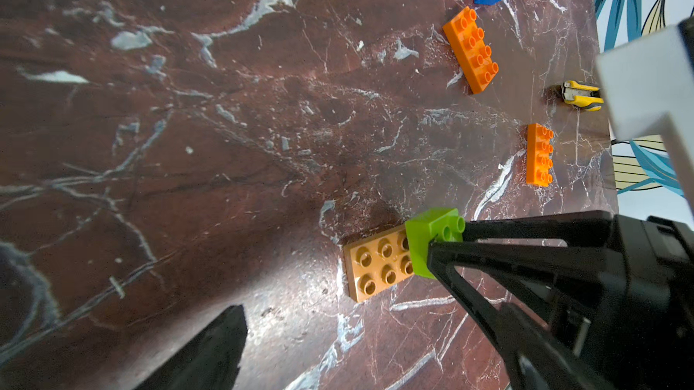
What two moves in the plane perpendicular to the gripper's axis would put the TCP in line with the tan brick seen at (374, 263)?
0.3 cm to the right / 3.5 cm down.
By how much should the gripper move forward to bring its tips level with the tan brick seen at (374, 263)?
5.7 cm.
